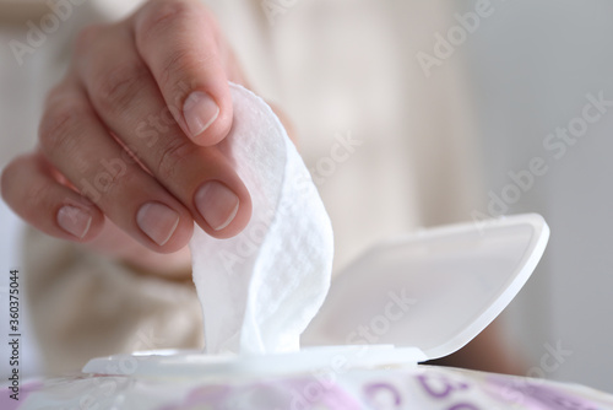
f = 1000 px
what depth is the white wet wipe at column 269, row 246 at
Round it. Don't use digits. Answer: twenty-eight centimetres
